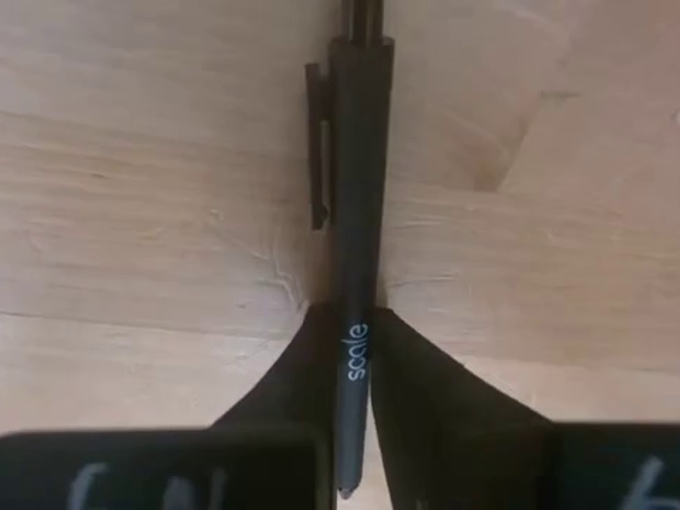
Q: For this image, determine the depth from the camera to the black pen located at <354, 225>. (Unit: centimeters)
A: 8.5 centimeters
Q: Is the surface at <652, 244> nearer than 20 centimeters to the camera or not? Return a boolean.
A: True
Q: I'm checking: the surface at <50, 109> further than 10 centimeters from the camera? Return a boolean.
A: False
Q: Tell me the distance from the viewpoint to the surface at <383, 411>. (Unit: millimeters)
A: 87 millimeters
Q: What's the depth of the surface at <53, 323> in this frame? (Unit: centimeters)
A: 8.9 centimeters
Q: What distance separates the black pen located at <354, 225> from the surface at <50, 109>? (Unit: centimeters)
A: 5.3 centimeters
